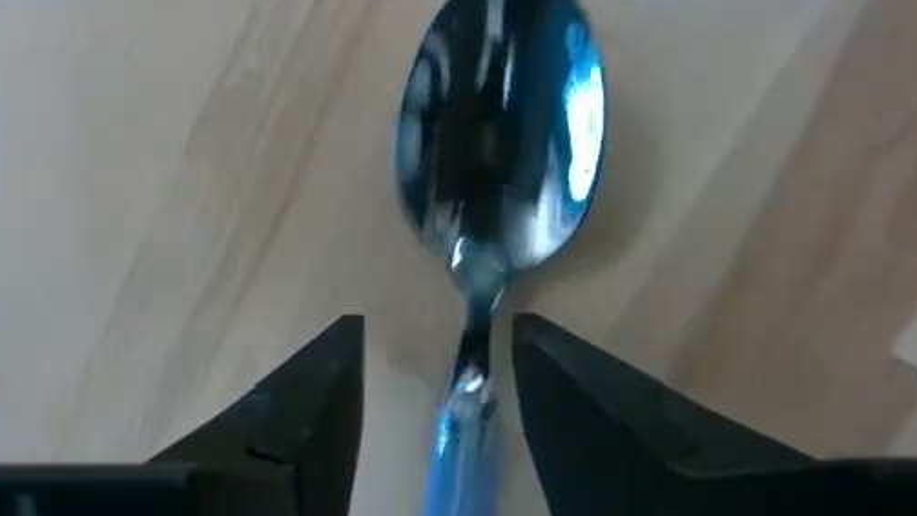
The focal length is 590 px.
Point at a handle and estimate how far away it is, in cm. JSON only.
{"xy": [465, 454], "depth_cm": 11.0}
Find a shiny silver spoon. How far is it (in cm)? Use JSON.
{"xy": [502, 115], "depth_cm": 9.4}
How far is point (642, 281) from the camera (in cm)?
11.1
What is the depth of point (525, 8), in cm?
9.2
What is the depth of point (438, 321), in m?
0.12
